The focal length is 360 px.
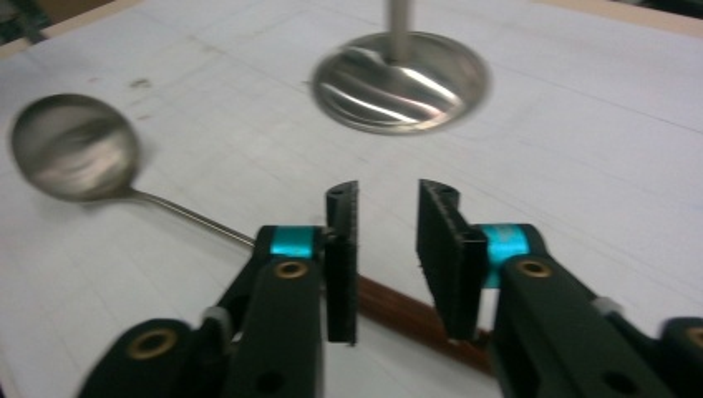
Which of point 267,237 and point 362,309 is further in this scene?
point 362,309

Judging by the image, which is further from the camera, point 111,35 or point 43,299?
point 111,35

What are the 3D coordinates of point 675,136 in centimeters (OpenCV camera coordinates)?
(21.7, -4.1, 23.9)

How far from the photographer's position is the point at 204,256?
0.680 ft

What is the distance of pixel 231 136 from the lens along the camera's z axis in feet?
0.894

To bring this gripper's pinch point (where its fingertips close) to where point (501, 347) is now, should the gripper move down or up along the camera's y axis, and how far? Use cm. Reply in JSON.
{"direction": "down", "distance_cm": 2.3}

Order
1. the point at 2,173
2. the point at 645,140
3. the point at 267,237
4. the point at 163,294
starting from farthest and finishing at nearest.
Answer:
the point at 2,173 → the point at 645,140 → the point at 163,294 → the point at 267,237

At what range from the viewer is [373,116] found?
0.882 feet

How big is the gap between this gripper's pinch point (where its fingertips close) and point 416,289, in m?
0.087

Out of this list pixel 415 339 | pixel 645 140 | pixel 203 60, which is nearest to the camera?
pixel 415 339

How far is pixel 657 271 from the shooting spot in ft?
0.596

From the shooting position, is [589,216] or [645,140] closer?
[589,216]

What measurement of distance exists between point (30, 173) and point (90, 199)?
0.036 m

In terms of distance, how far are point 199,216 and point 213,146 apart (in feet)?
0.215

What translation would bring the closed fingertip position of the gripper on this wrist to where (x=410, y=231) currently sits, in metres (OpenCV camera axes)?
(0.025, 0.012, 0.095)

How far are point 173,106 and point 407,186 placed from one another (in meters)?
0.212

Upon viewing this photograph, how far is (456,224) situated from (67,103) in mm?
278

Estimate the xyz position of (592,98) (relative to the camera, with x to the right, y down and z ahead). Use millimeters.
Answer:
(182, -75, 269)

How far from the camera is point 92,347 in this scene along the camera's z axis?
0.179 metres

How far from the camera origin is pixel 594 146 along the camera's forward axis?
0.239 meters

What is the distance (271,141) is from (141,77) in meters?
0.172

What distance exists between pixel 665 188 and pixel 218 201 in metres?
0.275

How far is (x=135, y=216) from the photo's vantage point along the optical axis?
0.230 meters

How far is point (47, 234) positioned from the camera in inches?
8.91

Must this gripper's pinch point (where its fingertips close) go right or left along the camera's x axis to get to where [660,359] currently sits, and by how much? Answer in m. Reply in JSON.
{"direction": "right", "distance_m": 0.039}

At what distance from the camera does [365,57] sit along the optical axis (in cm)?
31.1

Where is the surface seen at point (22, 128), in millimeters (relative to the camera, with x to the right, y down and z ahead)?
(-212, -45, 230)
